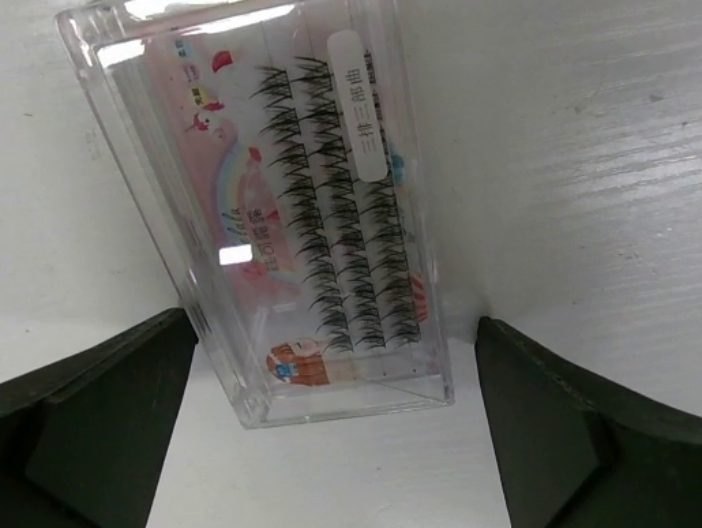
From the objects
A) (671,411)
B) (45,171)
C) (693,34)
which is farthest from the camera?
(45,171)

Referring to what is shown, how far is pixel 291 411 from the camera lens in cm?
16.8

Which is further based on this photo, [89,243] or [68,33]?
[89,243]

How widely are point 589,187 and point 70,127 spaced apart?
12.3cm

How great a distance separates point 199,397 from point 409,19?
0.414ft

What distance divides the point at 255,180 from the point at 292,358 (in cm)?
5.6

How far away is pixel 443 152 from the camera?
12.3 centimetres

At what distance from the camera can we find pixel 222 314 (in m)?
0.148

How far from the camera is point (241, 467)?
0.622ft

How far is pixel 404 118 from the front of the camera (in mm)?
118

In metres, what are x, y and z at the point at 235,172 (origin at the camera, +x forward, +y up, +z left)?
(0.125, 0.021, 0.027)

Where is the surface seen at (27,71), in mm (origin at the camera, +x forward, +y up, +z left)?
(116, 42, 71)

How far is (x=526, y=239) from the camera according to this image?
0.136m

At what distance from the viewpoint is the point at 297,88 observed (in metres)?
0.115

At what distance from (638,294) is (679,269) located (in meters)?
0.012

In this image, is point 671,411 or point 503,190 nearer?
point 671,411

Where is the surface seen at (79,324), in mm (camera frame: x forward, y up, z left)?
(155, -17, 79)

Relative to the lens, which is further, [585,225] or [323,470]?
[323,470]

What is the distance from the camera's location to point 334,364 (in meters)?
0.157

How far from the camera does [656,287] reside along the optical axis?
0.469ft

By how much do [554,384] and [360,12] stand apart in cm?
8.1

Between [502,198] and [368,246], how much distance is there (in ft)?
0.113

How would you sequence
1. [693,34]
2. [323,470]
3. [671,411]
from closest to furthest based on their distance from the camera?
[671,411]
[693,34]
[323,470]
